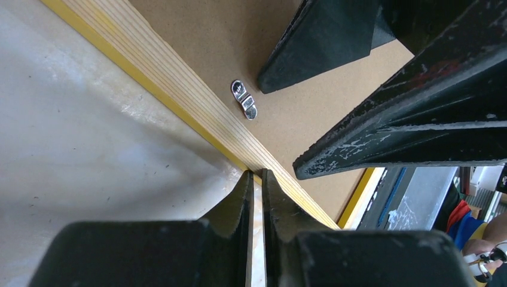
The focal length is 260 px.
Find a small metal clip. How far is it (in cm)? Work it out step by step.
Location: (243, 98)
Edges: (234, 80), (255, 117)
Size in the image = √((255 − 234)² + (117 − 80)²) = 43 px
Physical size ≈ 2.4 cm
Distance = focal length × physical size ÷ size in the image = 260 × 2.4 ÷ 43 = 14.5 cm
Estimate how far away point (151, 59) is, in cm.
9.4
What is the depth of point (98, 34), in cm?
8.6
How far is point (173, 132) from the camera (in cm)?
12.4
